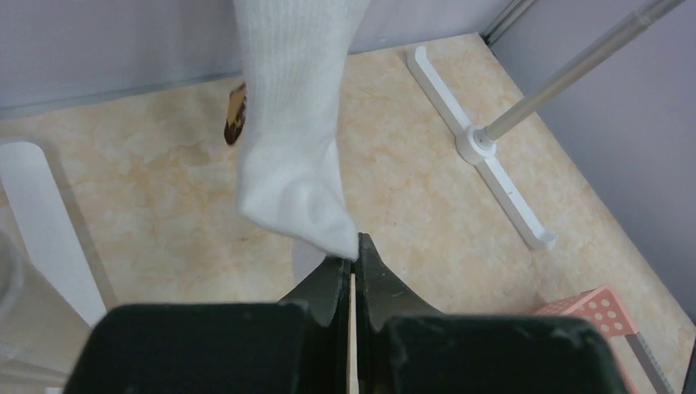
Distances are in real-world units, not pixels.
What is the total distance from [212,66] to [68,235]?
0.738 ft

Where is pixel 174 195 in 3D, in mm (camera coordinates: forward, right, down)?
(327, -166, -1)

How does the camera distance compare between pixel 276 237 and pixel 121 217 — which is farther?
pixel 276 237

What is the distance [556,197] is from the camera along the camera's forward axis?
2.021ft

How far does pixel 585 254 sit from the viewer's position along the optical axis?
1.919 ft

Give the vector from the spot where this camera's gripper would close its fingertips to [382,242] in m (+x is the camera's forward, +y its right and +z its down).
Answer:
(0.261, 0.033, 0.033)

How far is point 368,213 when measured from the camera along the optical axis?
418mm

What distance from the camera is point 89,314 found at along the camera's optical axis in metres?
0.247

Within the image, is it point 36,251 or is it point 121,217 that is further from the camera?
point 121,217

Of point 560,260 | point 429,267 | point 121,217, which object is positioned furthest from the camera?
point 560,260

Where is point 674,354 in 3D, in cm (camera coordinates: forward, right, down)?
(58.0, 52.9, 25.9)

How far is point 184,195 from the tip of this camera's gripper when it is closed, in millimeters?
242

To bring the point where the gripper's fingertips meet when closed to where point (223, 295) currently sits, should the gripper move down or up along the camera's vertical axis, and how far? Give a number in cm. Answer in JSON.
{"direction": "down", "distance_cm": 6.8}

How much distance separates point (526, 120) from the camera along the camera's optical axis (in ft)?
2.230

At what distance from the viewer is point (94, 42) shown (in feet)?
0.973

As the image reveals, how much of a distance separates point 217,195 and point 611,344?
1.656 feet

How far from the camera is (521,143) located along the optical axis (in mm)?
637

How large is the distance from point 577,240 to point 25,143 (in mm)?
714

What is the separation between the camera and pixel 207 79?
394mm

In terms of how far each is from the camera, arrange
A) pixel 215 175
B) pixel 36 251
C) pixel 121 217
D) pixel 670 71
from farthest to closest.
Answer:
pixel 670 71 → pixel 215 175 → pixel 121 217 → pixel 36 251

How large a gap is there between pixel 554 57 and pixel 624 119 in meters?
0.180

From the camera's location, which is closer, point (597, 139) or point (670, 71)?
point (670, 71)

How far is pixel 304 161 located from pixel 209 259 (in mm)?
229

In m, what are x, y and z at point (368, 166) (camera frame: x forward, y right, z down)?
(0.449, 0.019, -0.039)

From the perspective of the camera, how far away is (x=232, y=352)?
1.22 inches

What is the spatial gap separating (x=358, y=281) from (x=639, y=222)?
84.7cm

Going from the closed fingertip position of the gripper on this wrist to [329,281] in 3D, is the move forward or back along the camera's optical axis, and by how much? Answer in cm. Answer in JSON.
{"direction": "back", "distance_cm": 5.7}
